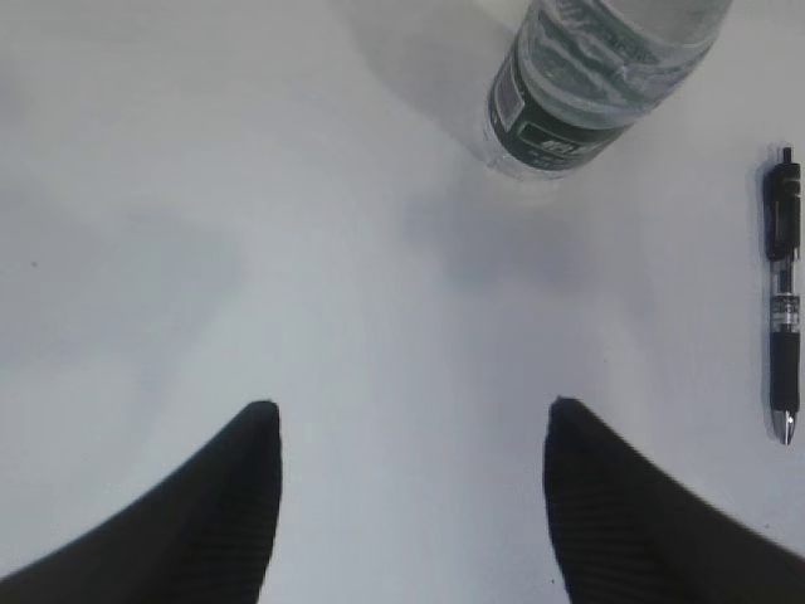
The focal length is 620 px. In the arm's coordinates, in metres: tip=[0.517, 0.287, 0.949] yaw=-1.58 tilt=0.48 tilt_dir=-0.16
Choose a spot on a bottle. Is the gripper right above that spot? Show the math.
Bottle: pixel (591, 66)
Where the gripper would land: (380, 390)
Error right in the image ~ 0.059 m
Error up in the image ~ 0.106 m
Image right, in the arm's axes = (cos(yaw), sin(yaw)) = (cos(-1.58), sin(-1.58)) = (-0.009, -1.000)
Image up, in the arm's axes = (-sin(yaw), cos(yaw)) = (1.000, -0.009)
Move = error right * image right + error up * image up = 0.059 * (-0.009, -1.000) + 0.106 * (1.000, -0.009) = (0.105, -0.060) m
Goal = tip + move = (0.517, 0.287) + (0.105, -0.060) = (0.622, 0.227) m
Length of the move = sqrt(0.105**2 + (-0.060)**2) = 0.121 m
Lined up (within 0.02 m)? 0.121 >= 0.02, so no
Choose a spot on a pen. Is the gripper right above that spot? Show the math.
Pen: pixel (784, 189)
Where the gripper would land: (380, 390)
Error right in the image ~ 0.189 m
Error up in the image ~ 0.097 m
Image right, in the arm's axes = (cos(yaw), sin(yaw)) = (cos(-1.58), sin(-1.58)) = (-0.009, -1.000)
Image up, in the arm's axes = (-sin(yaw), cos(yaw)) = (1.000, -0.009)
Move = error right * image right + error up * image up = 0.189 * (-0.009, -1.000) + 0.097 * (1.000, -0.009) = (0.095, -0.190) m
Goal = tip + move = (0.517, 0.287) + (0.095, -0.190) = (0.612, 0.097) m
Length of the move = sqrt(0.095**2 + (-0.190)**2) = 0.212 m
Lined up (within 0.02 m)? 0.212 >= 0.02, so no
